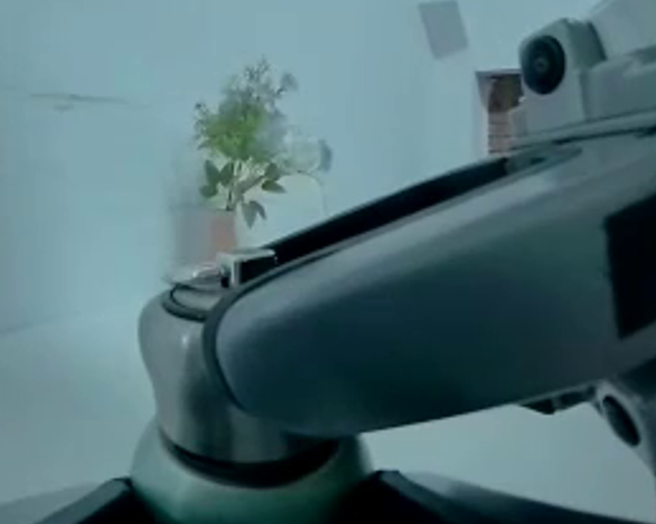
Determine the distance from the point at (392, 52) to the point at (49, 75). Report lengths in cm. 105.2 centimetres.
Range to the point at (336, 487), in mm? 92 millimetres.
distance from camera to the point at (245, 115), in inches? 18.2 inches.
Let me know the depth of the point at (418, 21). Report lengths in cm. 134.6 centimetres.
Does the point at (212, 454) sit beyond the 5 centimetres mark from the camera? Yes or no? Yes.
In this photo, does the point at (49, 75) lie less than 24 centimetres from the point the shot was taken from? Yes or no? No.
